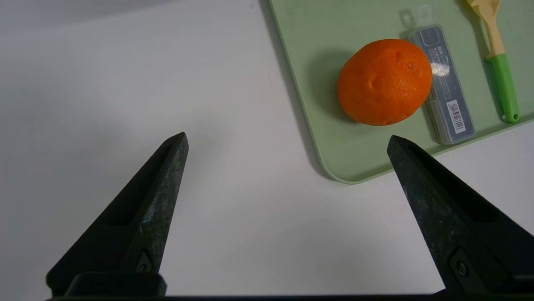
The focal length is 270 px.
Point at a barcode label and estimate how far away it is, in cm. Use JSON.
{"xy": [453, 108], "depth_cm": 27.6}
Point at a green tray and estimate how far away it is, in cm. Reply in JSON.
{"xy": [327, 27], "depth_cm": 27.7}
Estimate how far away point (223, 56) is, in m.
0.26
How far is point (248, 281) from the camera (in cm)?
25.5
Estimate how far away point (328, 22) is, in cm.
27.7
